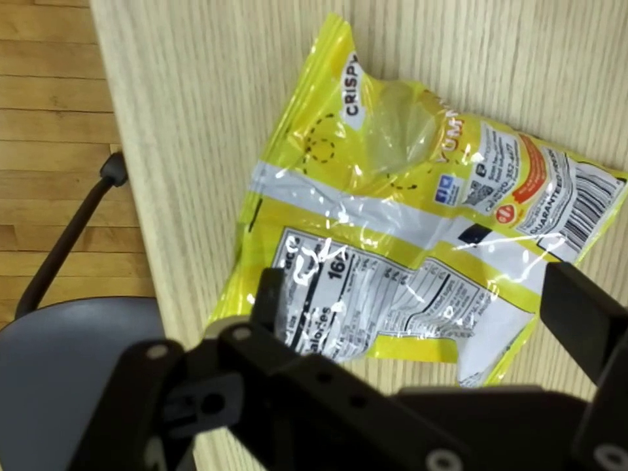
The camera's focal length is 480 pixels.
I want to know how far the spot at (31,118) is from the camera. approximately 34.8 in
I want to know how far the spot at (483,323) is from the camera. approximately 7.7 in
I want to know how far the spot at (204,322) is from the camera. approximately 9.3 in
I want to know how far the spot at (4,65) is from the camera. approximately 33.2 in
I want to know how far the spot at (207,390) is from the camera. approximately 4.1 in
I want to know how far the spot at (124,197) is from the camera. approximately 37.6 in
